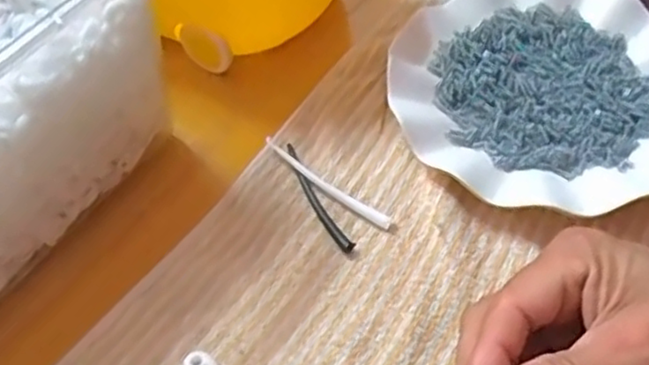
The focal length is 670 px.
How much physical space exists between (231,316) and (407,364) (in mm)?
95

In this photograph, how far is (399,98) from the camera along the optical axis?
1.320 feet

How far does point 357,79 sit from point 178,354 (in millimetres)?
208

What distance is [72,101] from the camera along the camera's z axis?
32.9 centimetres

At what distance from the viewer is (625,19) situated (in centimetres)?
42.8

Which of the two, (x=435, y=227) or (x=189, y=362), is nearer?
(x=189, y=362)

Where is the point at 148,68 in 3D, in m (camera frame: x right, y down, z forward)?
(-0.097, -0.063, 0.370)

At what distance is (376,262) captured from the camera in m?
0.36

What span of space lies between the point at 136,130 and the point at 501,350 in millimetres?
238

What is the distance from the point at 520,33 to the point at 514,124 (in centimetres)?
7.5

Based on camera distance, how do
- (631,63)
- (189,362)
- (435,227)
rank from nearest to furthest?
(189,362) → (435,227) → (631,63)

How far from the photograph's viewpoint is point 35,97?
310 mm

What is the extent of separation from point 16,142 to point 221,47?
16.6 centimetres

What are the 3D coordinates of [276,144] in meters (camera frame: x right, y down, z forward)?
(-0.030, -0.024, 0.413)

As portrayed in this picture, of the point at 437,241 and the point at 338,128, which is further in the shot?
the point at 338,128

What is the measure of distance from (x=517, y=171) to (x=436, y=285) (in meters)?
0.08

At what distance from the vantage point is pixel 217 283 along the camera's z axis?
0.36 metres

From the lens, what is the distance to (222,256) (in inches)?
14.61

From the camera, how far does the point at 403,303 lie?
347mm

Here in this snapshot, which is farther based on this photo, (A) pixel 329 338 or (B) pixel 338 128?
(B) pixel 338 128

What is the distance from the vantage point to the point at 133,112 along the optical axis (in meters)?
0.38

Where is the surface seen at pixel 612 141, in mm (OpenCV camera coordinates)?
(162, -23, 379)

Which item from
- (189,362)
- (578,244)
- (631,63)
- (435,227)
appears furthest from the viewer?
(631,63)
